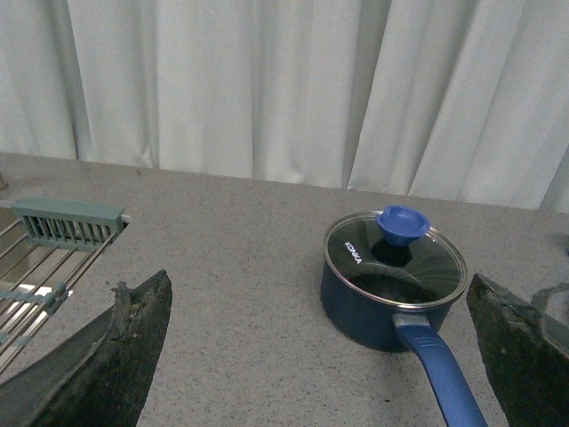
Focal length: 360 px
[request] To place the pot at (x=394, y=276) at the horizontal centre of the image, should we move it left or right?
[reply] Left.
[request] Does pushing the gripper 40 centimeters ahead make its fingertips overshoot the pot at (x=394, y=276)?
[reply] Yes.
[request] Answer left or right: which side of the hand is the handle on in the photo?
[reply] Right.
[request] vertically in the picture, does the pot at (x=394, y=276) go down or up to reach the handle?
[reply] Down.
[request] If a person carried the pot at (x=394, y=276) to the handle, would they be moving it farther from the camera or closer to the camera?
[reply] Closer.
